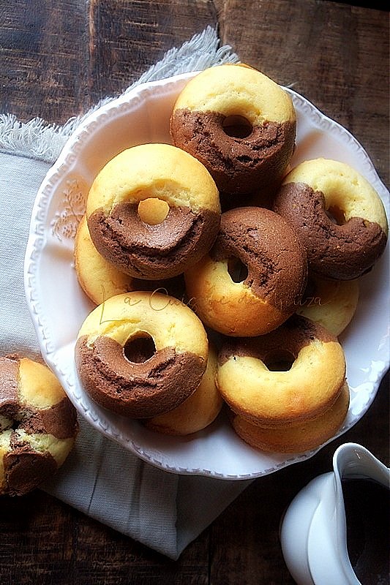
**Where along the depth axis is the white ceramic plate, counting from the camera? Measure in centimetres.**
roughly 63.7 centimeters

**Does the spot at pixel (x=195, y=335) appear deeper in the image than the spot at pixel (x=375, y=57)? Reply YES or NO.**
NO

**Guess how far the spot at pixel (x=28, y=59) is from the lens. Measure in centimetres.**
roughly 70.2 centimeters

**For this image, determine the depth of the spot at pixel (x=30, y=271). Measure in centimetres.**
roughly 61.8 centimeters

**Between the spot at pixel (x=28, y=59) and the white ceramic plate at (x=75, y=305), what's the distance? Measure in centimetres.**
roughly 18.9 centimeters

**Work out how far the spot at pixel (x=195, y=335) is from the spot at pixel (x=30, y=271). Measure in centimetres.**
roughly 11.1 centimeters

